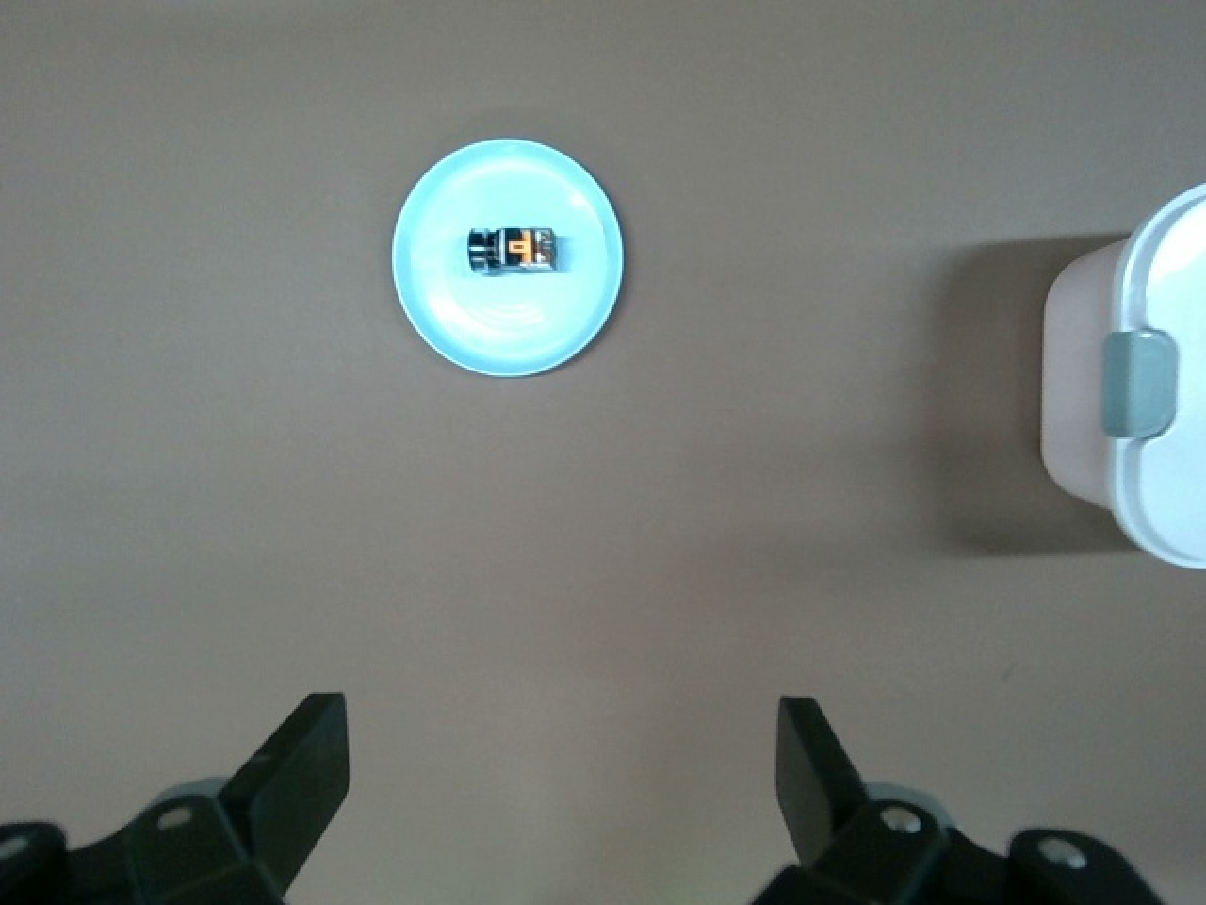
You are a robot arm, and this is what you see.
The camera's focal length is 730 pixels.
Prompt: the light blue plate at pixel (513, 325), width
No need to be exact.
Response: It's about 19cm across.

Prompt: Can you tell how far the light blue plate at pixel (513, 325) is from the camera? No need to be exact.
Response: I'd estimate 60cm.

